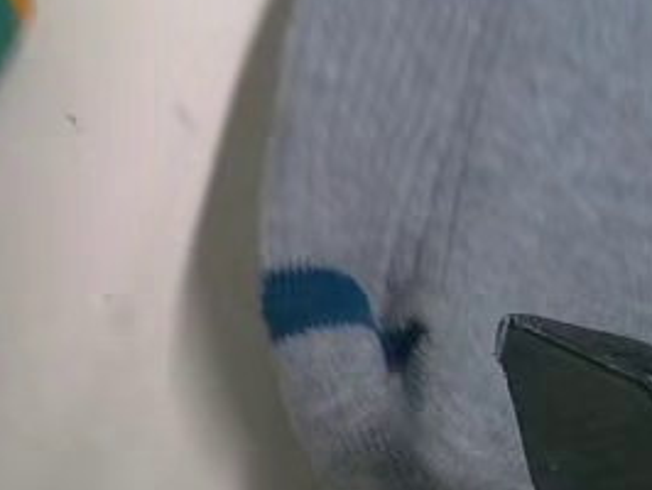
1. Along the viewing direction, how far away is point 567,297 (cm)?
Around 12.8 cm
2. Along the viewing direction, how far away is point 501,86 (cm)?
Around 13.9 cm
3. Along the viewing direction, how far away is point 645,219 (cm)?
Around 15.0 cm
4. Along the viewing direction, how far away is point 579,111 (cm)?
Around 15.1 cm
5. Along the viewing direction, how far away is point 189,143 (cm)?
Around 14.5 cm
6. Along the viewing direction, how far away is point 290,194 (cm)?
Around 13.5 cm
